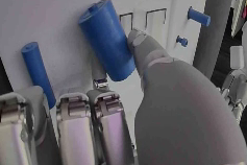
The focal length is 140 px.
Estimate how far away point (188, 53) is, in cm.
34.6
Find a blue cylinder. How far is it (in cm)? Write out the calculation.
Pixel: (106, 40)
Endpoints: (93, 50), (126, 33)
Span in the image = sqrt((126 - 93)^2 + (50 - 33)^2) = 37 px
Real span: about 3.2 cm
Distance from the camera = focal length * real span / span in the image = 140 * 3.2 / 37 = 12.1 cm
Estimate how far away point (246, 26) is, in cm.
29.8
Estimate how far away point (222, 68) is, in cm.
136.1
